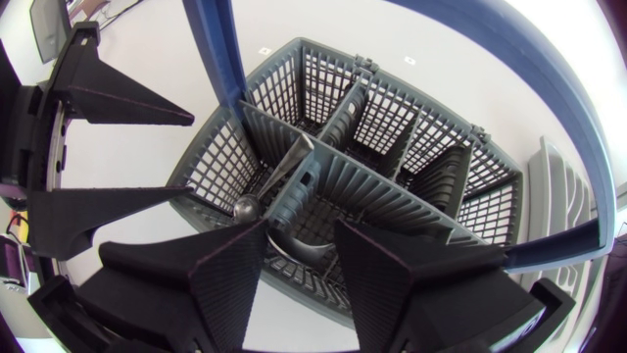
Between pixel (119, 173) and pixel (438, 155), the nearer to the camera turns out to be pixel (438, 155).
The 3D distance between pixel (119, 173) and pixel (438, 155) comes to 393 mm.
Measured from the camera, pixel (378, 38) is 327 mm away.
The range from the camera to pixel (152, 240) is 210 mm.
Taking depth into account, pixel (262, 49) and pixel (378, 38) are 199 mm apart.
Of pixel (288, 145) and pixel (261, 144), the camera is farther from pixel (261, 144).
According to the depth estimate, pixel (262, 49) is 313 mm from the camera.
